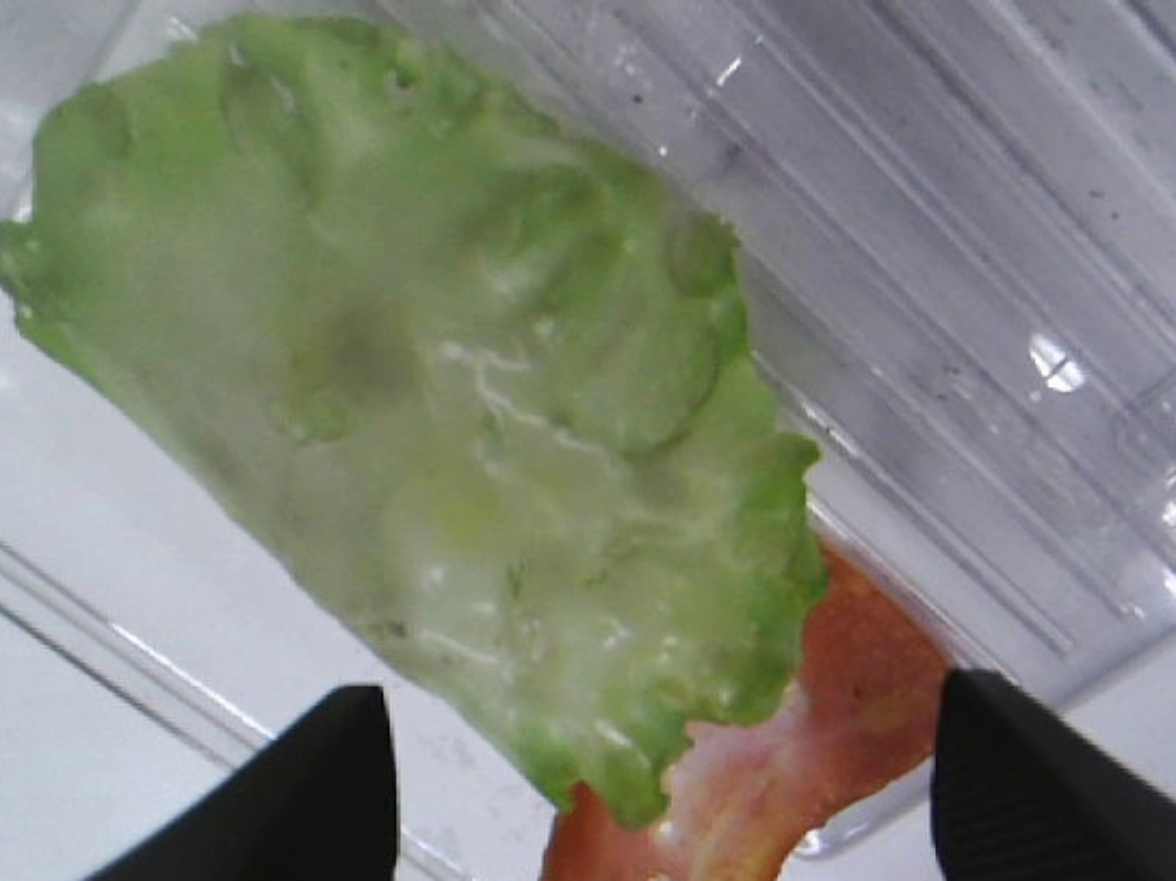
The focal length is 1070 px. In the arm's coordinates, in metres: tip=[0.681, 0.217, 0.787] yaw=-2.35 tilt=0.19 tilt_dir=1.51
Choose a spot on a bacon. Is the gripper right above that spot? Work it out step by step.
Bacon: pixel (704, 869)
Where the gripper would land: (677, 644)
Error right in the picture ~ 0.005 m
Error up in the picture ~ -0.057 m
Picture right, in the arm's axes = (cos(yaw), sin(yaw)) = (cos(-2.35), sin(-2.35)) = (-0.703, -0.711)
Picture up, in the arm's axes = (-sin(yaw), cos(yaw)) = (0.711, -0.703)
Move = error right * picture right + error up * picture up = 0.005 * (-0.703, -0.711) + (-0.057) * (0.711, -0.703) = (-0.044, 0.037) m
Goal = tip + move = (0.681, 0.217) + (-0.044, 0.037) = (0.637, 0.254) m
Distance to move = sqrt((-0.044)**2 + 0.037**2) = 0.057 m
Lined up (within 0.02 m)? 0.057 >= 0.02, so no
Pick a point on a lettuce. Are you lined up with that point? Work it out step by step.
Lettuce: pixel (425, 414)
Where the gripper would land: (677, 644)
Error right in the picture ~ -0.031 m
Error up in the picture ~ 0.030 m
Picture right, in the arm's axes = (cos(yaw), sin(yaw)) = (cos(-2.35), sin(-2.35)) = (-0.703, -0.711)
Picture up, in the arm's axes = (-sin(yaw), cos(yaw)) = (0.711, -0.703)
Move = error right * picture right + error up * picture up = -0.031 * (-0.703, -0.711) + 0.030 * (0.711, -0.703) = (0.043, 0.001) m
Goal = tip + move = (0.681, 0.217) + (0.043, 0.001) = (0.724, 0.218) m
Distance to move = sqrt(0.043**2 + 0.001**2) = 0.043 m
Lined up (within 0.02 m)? 0.043 >= 0.02, so no
